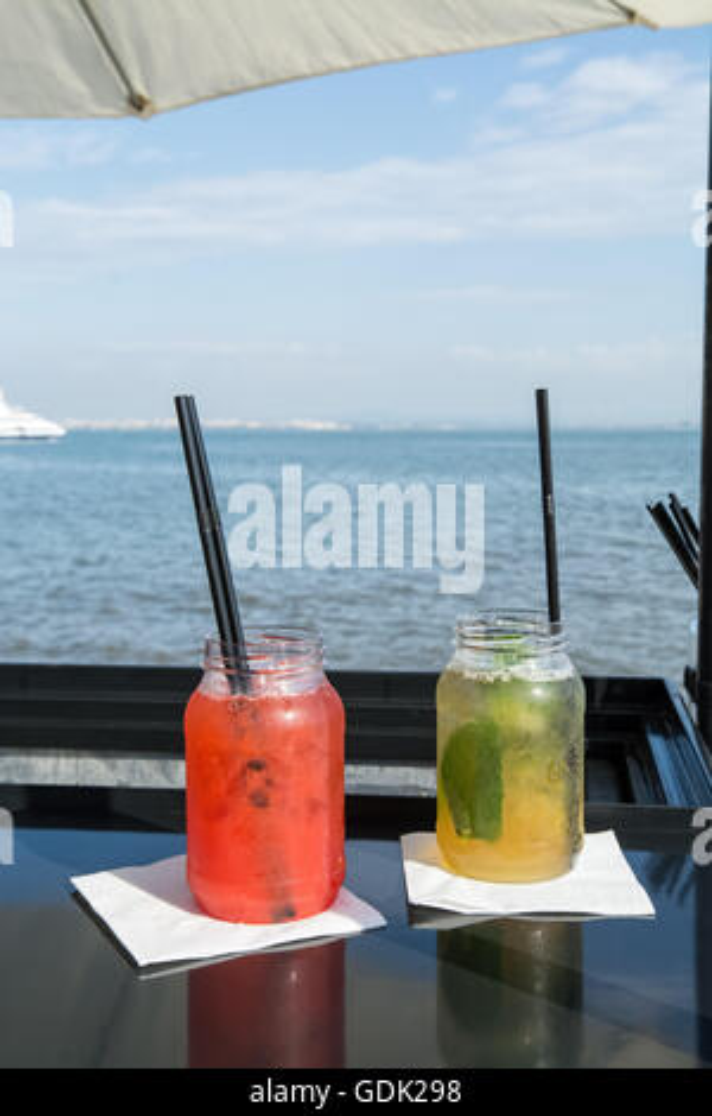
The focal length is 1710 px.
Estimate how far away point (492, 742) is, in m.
0.841
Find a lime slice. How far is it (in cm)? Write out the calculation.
Position in the image: (473, 780)
Edge pixels: (471, 723), (480, 839)
Size in pixels = sqrt((480 - 471)^2 + (839 - 723)^2) = 116 px
Physical size ≈ 5.8 cm
Depth = focal length * physical size / size in pixels = 1710 * 5.8 / 116 = 85.5 cm
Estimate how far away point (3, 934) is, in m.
0.797
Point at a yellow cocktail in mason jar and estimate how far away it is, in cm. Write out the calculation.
Position in the image: (509, 751)
Edge pixels: (511, 616), (511, 882)
Size in pixels = 882 - 616 = 266 px
Physical size ≈ 13.2 cm
Depth = focal length * physical size / size in pixels = 1710 * 13.2 / 266 = 84.9 cm
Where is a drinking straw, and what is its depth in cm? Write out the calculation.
Position in the image: (212, 540)
Edge pixels: (181, 395), (243, 689)
Size in pixels = sqrt((243 - 181)^2 + (689 - 395)^2) = 300 px
Physical size ≈ 14.2 cm
Depth = focal length * physical size / size in pixels = 1710 * 14.2 / 300 = 80.9 cm
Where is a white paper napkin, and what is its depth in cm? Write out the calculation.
Position in the image: (193, 931)
Edge pixels: (74, 886), (383, 924)
Size in pixels = sqrt((383 - 74)^2 + (924 - 886)^2) = 311 px
Physical size ≈ 14.8 cm
Depth = focal length * physical size / size in pixels = 1710 * 14.8 / 311 = 81.4 cm
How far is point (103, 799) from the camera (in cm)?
95.6
